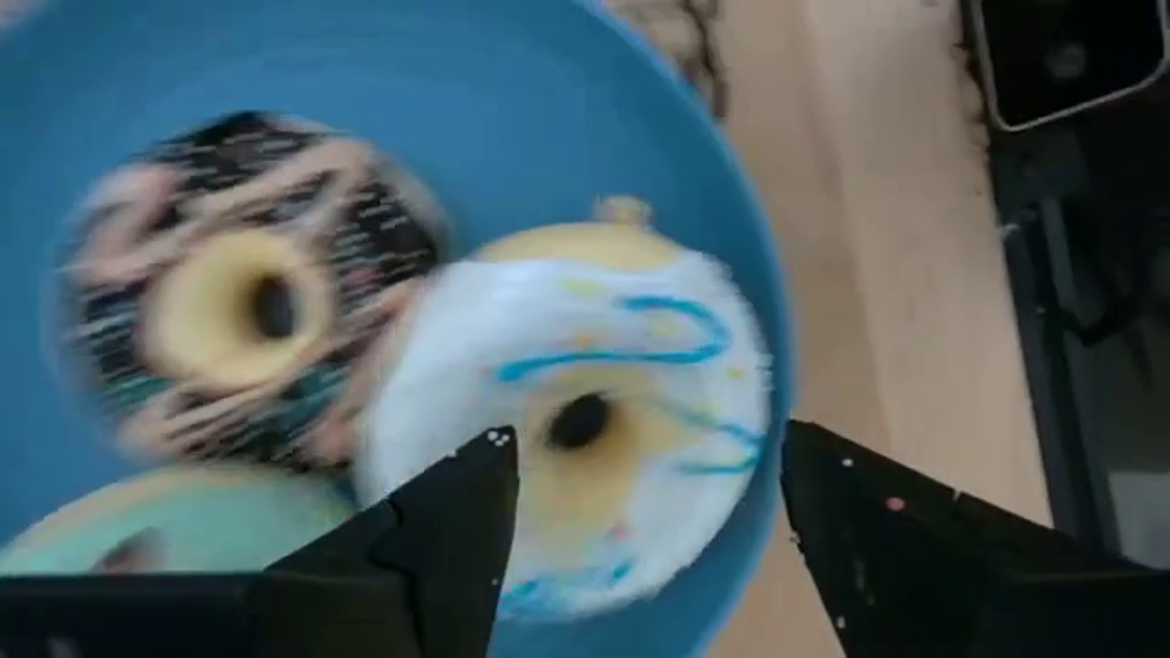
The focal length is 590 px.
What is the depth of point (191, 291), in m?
0.113
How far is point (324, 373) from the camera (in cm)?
11.6
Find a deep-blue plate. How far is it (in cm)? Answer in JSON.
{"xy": [547, 110], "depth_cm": 13.2}
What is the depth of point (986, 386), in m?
0.167
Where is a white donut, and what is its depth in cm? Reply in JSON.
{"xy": [576, 412], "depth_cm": 11.3}
